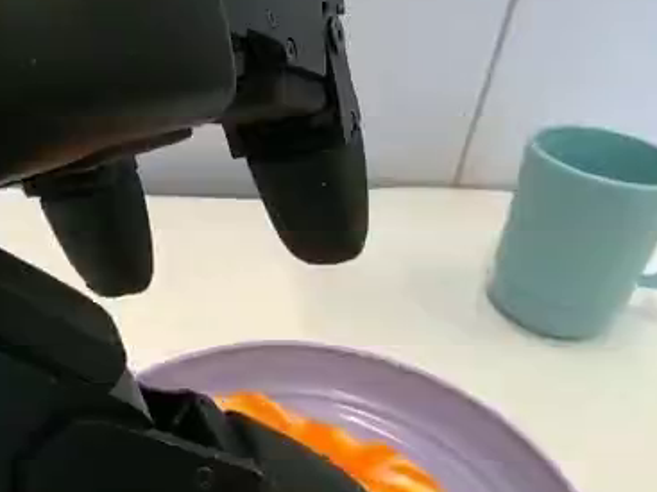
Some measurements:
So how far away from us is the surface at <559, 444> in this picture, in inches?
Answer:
13.1
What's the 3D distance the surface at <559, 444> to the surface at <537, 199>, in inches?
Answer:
4.8
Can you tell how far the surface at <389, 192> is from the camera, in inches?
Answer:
20.6
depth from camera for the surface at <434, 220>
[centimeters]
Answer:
49.9
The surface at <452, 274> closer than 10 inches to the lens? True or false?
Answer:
False
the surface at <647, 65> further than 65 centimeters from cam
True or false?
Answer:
False
